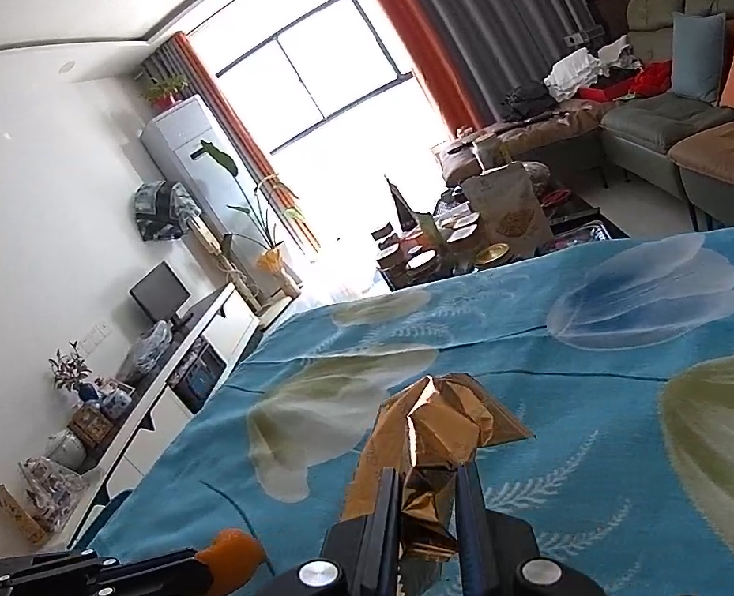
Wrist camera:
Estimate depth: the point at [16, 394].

1.66 meters

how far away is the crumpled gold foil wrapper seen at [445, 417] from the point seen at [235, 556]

0.14 meters

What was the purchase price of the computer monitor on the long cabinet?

The price of the monitor cannot be determined from the photo.

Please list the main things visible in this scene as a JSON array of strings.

["robot gripper", "crumpled metallic wrapper", "blue patterned tablecloth", "orange object", "jars", "sofa", "cushions", "window", "curtains", "potted plants", "monitor", "white cabinet"]

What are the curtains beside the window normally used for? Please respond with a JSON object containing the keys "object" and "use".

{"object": "curtains", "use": "blocking light and providing privacy"}

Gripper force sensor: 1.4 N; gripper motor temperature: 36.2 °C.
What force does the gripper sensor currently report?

The reading is 1.4 N.

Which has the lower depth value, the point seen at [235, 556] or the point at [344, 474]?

the point seen at [235, 556]

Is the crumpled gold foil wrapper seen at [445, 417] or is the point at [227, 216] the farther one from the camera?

the point at [227, 216]

